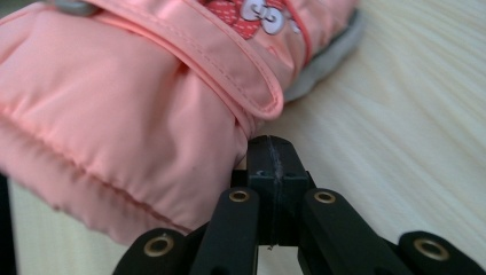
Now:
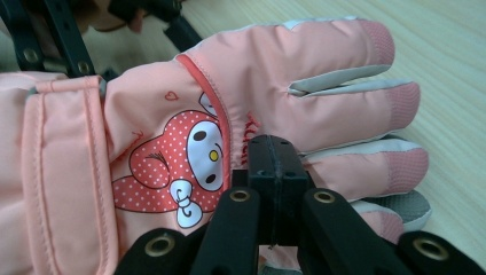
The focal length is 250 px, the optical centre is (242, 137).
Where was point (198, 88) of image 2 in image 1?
out of view
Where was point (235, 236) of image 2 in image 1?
on the gripper
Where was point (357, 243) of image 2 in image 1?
on the gripper
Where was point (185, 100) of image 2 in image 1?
out of view
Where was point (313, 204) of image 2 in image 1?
on the gripper
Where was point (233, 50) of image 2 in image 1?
out of view
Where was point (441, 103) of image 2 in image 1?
out of view
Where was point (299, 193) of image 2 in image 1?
on the gripper
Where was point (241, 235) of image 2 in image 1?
on the gripper
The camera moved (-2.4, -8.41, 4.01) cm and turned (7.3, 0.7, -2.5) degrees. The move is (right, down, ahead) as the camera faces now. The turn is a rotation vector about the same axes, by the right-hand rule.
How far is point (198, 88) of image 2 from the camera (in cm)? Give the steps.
In image 1: out of view, so can't triangulate
Depth ≈ 9.0 cm
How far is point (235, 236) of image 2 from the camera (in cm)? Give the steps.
In image 1: it moves with the camera, so can't triangulate
Depth ≈ 5.5 cm
